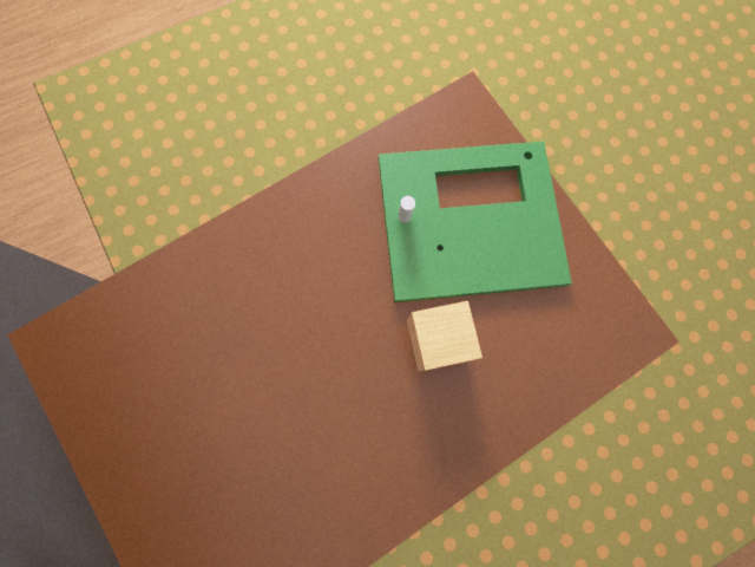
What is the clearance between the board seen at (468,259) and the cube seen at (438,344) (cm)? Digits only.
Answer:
1
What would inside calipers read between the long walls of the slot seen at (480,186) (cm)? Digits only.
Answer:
4
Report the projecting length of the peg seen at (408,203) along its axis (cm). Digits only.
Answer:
3
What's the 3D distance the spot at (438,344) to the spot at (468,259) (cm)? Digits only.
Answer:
9
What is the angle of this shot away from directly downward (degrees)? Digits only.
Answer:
12
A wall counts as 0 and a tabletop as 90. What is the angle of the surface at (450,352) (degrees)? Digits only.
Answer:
90
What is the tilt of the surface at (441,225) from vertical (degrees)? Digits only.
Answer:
90
